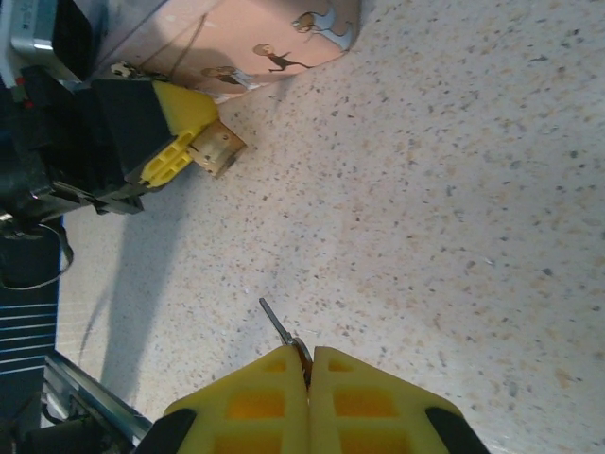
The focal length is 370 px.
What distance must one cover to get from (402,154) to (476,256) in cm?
5.7

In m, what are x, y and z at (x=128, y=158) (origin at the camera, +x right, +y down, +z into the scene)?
(-0.099, -0.041, 0.207)

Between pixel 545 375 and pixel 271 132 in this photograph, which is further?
pixel 271 132

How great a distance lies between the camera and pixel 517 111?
13.6cm

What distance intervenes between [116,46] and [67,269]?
503 millimetres

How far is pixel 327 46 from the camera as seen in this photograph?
19.1 centimetres

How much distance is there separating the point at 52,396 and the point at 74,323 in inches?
6.58

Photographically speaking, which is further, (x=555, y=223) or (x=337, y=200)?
(x=337, y=200)

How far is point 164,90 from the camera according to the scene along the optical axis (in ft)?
0.70

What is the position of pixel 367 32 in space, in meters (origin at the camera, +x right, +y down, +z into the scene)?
(0.033, -0.102, 0.189)

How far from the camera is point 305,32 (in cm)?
17.9

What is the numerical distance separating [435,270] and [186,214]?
0.22 m

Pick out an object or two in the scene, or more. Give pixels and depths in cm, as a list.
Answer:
- tiny brass-gold padlock (220, 151): 23.3 cm

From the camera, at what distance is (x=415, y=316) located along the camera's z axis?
15.9 cm

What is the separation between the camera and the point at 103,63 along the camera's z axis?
0.729 ft

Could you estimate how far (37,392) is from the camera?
65.9cm

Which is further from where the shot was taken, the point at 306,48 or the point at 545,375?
the point at 306,48

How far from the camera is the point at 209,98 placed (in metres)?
0.24
